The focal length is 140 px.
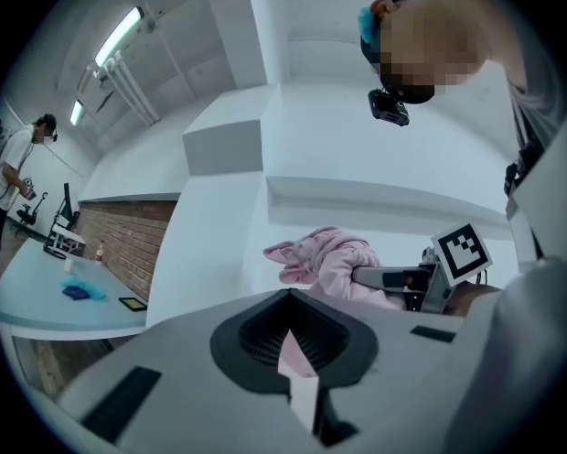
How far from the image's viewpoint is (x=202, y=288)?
400mm

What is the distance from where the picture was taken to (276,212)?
683 millimetres

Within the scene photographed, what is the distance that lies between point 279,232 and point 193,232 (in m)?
0.368

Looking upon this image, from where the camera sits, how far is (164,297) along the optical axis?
1.306ft

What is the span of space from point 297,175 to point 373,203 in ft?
1.340

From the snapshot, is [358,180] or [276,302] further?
[358,180]

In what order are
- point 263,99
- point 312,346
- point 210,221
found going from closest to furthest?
point 312,346 → point 210,221 → point 263,99

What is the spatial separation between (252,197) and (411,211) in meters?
0.833

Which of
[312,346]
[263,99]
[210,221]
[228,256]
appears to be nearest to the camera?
[312,346]

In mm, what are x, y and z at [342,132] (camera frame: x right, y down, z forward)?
(328, -528, 642)

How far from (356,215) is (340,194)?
143 mm

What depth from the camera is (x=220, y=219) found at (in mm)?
488

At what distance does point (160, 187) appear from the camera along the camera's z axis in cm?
69.6

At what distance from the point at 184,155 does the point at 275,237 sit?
864mm

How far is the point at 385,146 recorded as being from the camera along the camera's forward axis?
580mm

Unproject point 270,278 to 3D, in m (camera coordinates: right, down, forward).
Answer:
(-0.057, 0.222, 0.571)

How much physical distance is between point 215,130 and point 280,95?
543 millimetres

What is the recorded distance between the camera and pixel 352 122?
67.6 cm

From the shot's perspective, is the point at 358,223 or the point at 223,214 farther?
the point at 358,223

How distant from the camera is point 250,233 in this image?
45.4 cm

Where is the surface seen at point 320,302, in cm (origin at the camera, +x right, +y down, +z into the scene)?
(2.4, 5.0, 8.3)

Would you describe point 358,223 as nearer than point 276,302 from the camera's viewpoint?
No

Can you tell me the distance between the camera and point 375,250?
0.568m
